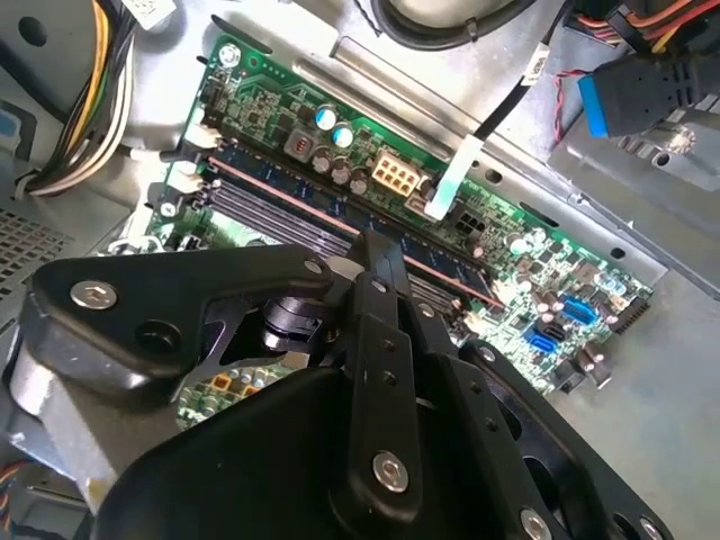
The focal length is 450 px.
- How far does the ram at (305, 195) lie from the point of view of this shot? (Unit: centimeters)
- about 17.2 centimeters
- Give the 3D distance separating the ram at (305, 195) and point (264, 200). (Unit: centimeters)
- about 3.1 centimeters
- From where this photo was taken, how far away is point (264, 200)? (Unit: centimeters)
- about 19.5 centimeters
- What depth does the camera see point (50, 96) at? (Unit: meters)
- about 0.182 meters
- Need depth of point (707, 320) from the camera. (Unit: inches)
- about 8.1 inches
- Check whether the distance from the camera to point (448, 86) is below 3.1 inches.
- no
